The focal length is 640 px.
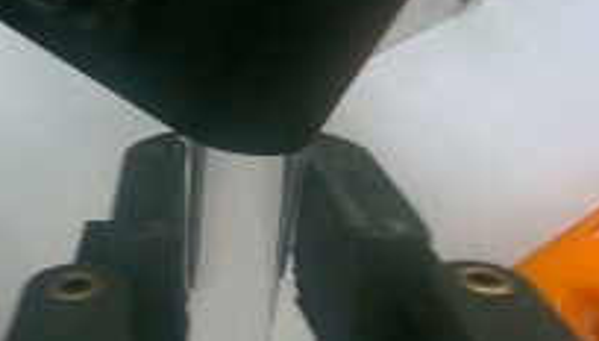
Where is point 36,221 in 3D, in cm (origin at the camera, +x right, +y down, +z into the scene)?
(-9.4, 1.8, 21.7)

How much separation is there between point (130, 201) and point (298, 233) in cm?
2.6

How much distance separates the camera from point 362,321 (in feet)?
0.26

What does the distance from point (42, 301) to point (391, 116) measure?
0.21 meters

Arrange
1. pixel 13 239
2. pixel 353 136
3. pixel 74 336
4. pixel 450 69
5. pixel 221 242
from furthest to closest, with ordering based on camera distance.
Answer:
pixel 450 69 > pixel 353 136 > pixel 13 239 > pixel 221 242 > pixel 74 336

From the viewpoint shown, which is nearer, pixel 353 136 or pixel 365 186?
pixel 365 186

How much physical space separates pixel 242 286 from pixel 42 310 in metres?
0.04

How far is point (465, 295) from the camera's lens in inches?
2.87

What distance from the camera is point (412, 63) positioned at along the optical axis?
0.29 metres

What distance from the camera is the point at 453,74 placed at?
286 millimetres

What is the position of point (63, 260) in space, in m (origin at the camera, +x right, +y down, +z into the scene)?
(-0.081, 0.031, 0.209)

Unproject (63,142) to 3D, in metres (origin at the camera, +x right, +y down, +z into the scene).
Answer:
(-0.093, -0.011, 0.242)

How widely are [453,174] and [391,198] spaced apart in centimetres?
16.9

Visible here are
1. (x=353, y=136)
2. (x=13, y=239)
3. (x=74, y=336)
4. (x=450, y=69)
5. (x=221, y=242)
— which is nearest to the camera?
(x=74, y=336)

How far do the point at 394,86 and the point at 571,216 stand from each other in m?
0.08

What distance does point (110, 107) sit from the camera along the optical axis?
0.26m

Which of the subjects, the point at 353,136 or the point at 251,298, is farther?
the point at 353,136

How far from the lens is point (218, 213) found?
0.271ft

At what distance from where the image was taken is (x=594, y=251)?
17.0 centimetres

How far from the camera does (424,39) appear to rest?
29.9 cm

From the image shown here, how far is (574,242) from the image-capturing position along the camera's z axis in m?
0.17
